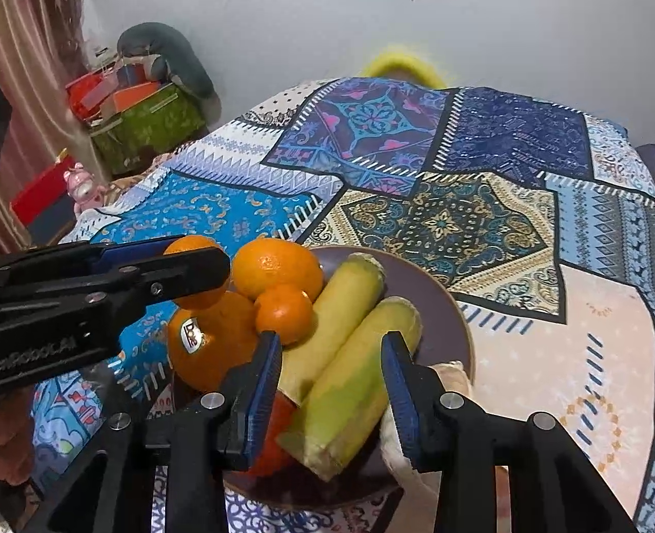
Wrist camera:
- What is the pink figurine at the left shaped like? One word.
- Pig
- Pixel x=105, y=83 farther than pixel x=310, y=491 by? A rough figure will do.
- ~89 centimetres.
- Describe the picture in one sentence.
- Black gripper jaws reach toward a dark plate of oranges and pale yellow-green produce on a colorful patchwork-patterned cloth, with a cluttered pile of items in the background.
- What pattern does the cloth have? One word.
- Patchwork
